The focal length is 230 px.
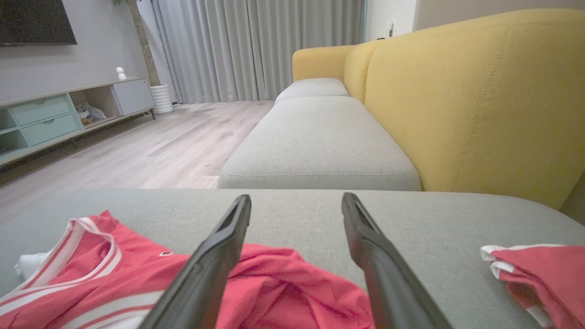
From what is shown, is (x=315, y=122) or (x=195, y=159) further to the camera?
(x=195, y=159)

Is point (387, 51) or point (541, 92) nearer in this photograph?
point (541, 92)

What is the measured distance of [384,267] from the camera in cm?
7.0

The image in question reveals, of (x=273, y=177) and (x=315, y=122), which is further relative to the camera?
(x=315, y=122)

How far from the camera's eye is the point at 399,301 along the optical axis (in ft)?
0.198

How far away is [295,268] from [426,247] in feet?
0.611

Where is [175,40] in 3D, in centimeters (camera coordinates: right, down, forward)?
(-175.7, -213.6, 329.8)

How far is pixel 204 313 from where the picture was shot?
0.061 m

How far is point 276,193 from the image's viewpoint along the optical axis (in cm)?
44.1

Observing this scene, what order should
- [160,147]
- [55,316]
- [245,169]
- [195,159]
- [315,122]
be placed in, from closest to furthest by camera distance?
[55,316], [245,169], [315,122], [195,159], [160,147]

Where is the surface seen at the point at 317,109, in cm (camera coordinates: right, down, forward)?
(12.1, -35.6, 109.2)

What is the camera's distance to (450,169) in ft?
1.697

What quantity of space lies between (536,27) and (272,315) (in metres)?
0.612

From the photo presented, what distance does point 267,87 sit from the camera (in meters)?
3.543

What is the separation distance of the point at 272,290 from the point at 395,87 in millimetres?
897

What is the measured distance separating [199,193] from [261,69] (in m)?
3.457

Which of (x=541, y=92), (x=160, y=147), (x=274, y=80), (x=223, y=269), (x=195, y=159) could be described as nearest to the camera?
(x=223, y=269)

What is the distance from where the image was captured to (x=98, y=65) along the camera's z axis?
91.36 inches

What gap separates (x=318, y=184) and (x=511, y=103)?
41.5 cm

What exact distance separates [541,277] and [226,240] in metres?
0.265

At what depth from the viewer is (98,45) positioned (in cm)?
232.0

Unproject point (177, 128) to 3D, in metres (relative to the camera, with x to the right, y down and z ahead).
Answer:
(-1.217, -0.581, 2.365)

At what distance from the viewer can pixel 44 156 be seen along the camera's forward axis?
1.875 metres
